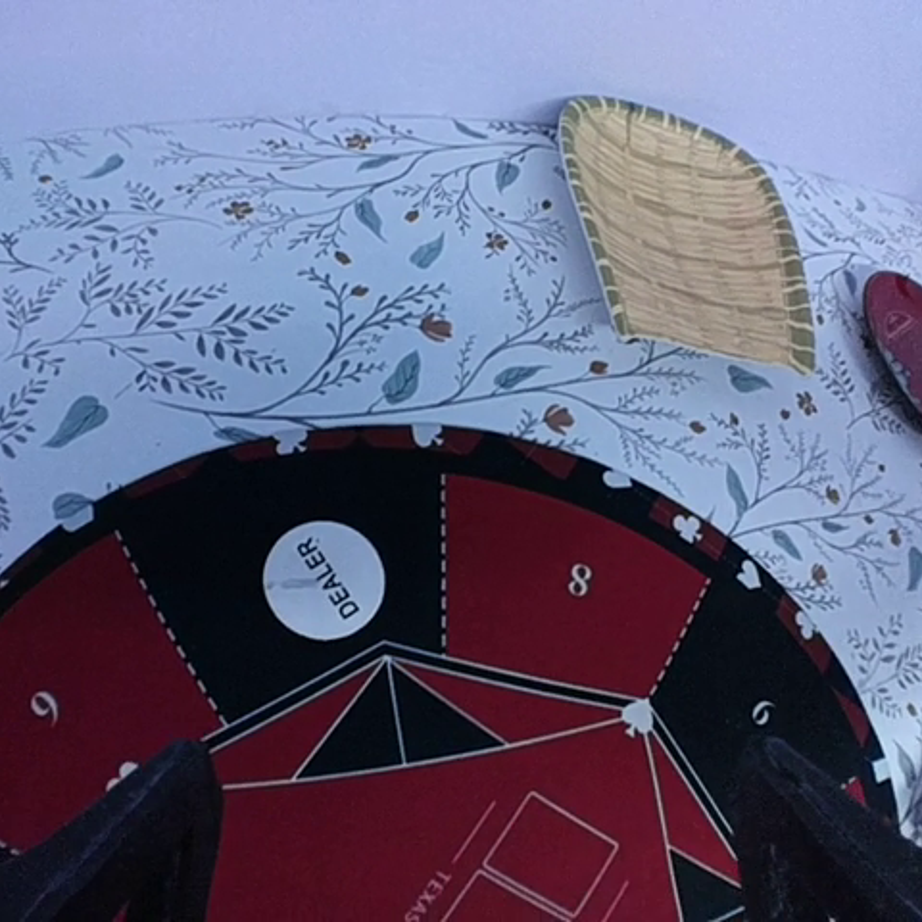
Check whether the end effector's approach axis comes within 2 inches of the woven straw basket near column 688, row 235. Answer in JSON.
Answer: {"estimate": false}
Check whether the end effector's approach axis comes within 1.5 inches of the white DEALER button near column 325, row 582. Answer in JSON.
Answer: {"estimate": false}
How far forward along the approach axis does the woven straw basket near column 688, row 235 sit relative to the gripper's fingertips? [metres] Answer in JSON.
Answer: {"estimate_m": 0.352}
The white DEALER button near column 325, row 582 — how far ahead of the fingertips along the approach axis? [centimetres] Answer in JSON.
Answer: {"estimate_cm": 13.7}
